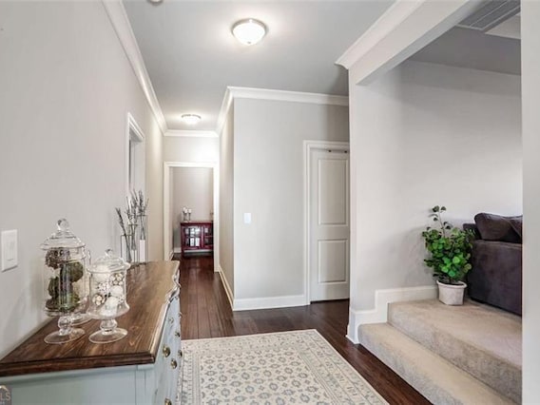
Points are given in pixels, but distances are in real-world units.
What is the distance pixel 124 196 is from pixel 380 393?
8.01 ft

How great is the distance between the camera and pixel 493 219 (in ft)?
9.30

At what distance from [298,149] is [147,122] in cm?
197

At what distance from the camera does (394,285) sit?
9.65 ft

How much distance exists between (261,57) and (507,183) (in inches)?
114

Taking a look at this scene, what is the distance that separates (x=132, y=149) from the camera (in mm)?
3406

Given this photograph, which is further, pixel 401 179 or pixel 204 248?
pixel 204 248

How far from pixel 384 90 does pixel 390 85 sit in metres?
0.10

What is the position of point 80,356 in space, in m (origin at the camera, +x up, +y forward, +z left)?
(-0.47, 0.89, 0.58)

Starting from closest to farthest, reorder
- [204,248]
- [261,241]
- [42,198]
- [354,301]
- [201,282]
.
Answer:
[42,198] < [354,301] < [261,241] < [201,282] < [204,248]

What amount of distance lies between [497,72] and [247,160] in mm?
2862

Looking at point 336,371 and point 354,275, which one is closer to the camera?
point 336,371

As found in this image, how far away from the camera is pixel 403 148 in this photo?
2.98m

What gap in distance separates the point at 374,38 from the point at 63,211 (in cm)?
256

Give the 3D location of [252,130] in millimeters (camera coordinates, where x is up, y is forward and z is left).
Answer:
(892, 3718, 225)

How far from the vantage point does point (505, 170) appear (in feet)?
10.8

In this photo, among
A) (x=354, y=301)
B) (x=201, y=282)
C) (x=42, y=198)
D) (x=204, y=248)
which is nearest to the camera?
(x=42, y=198)

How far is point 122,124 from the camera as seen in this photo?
2.43 metres

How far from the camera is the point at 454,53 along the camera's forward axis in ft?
9.61

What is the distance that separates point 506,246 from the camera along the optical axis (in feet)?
8.59

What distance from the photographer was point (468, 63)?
122 inches

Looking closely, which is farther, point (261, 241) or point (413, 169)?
point (261, 241)

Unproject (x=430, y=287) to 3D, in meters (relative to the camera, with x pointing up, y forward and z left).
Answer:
(-0.84, 3.03, -1.57)
